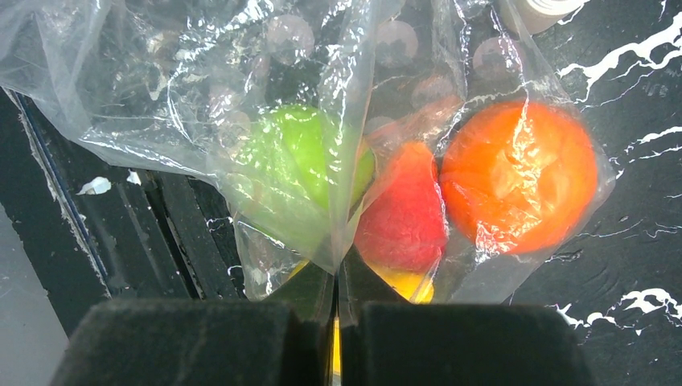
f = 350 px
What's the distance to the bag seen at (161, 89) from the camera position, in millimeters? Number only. 229
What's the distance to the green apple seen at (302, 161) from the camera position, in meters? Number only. 0.162
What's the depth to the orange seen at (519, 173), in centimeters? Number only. 16.7
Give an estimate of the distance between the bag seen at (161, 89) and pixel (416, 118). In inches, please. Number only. 6.6
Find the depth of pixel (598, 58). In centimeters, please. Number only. 20.6
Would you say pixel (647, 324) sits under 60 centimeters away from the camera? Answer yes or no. Yes.
